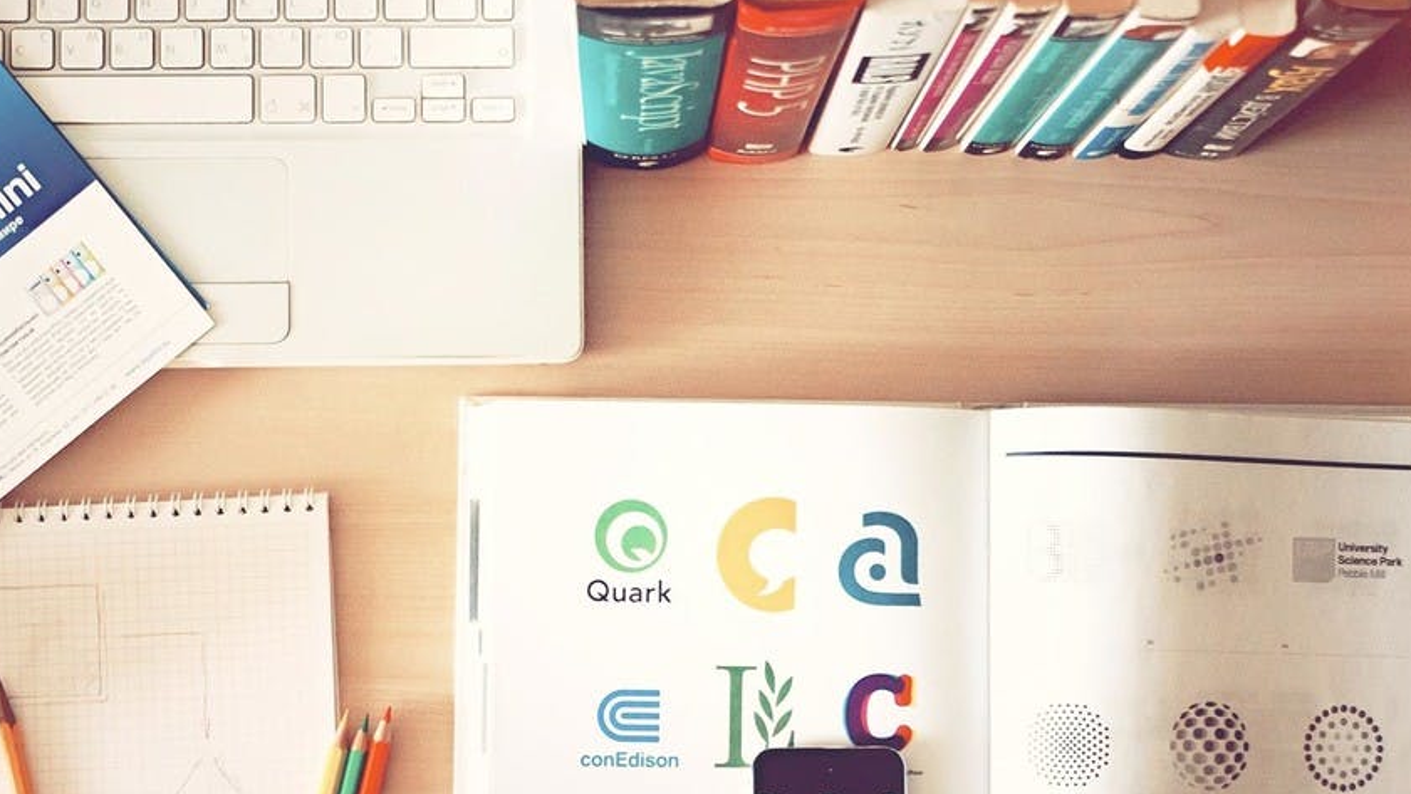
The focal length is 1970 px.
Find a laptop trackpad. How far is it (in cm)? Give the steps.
Location: (217, 234)
Opposite edges: (156, 158), (286, 334)
Size in pixels = sqrt((286 - 156)^2 + (334 - 158)^2) = 219 px
Physical size ≈ 8.4 cm
Depth = focal length * physical size / size in pixels = 1970 * 8.4 / 219 = 75.6 cm
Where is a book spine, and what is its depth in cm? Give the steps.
Location: (1280, 83)
Opposite edges: (1176, 156), (1386, 12)
Size in pixels = sqrt((1386 - 1176)^2 + (156 - 12)^2) = 255 px
Physical size ≈ 9.1 cm
Depth = focal length * physical size / size in pixels = 1970 * 9.1 / 255 = 70.3 cm
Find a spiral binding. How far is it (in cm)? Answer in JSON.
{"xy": [151, 506], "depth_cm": 76.5}
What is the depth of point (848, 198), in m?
0.781
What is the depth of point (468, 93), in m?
0.748
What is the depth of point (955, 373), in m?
0.779
